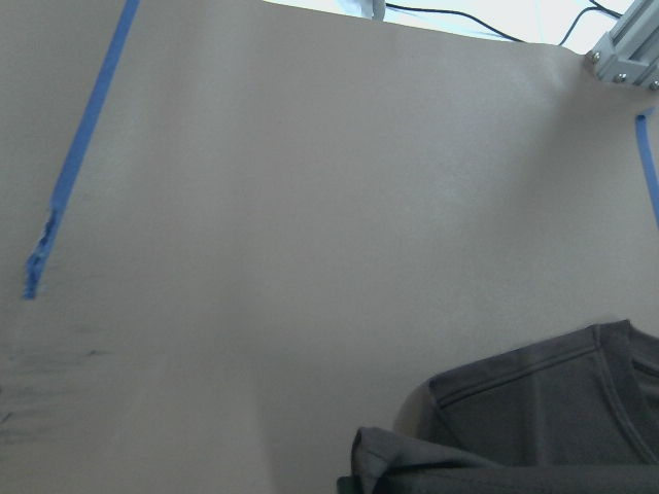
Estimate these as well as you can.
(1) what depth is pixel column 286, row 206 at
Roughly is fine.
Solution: 30 centimeters
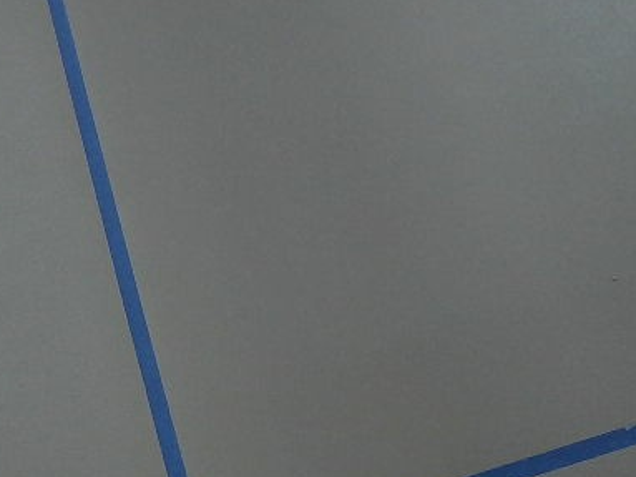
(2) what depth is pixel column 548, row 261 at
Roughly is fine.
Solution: 43 centimeters
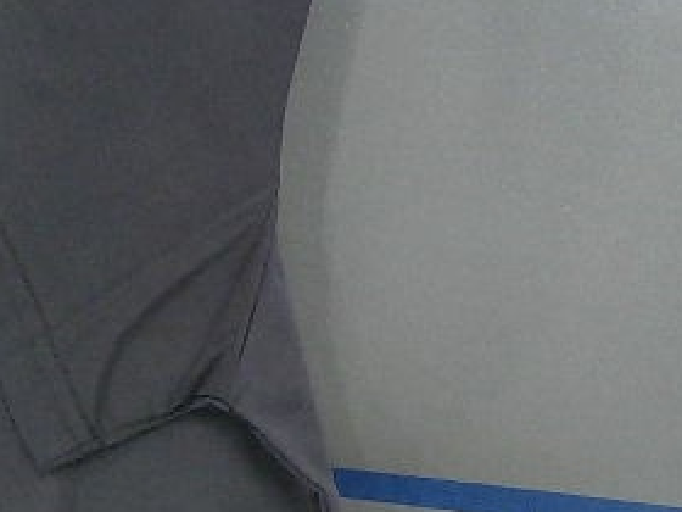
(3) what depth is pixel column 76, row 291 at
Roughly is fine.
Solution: 37 centimeters
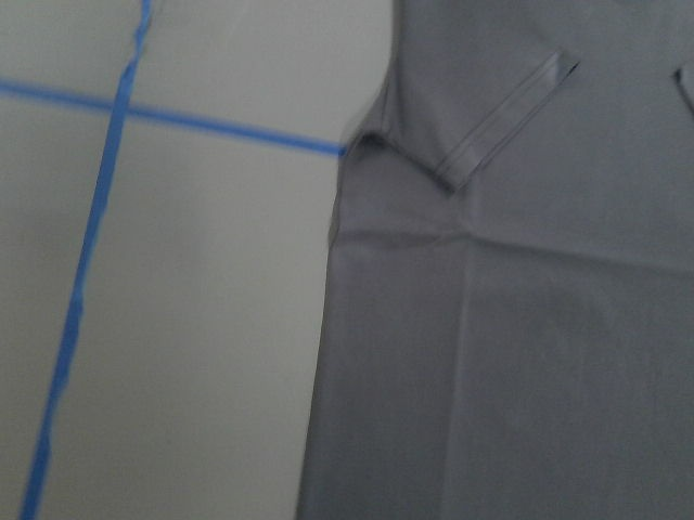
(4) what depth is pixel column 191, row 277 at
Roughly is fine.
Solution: 35 centimeters
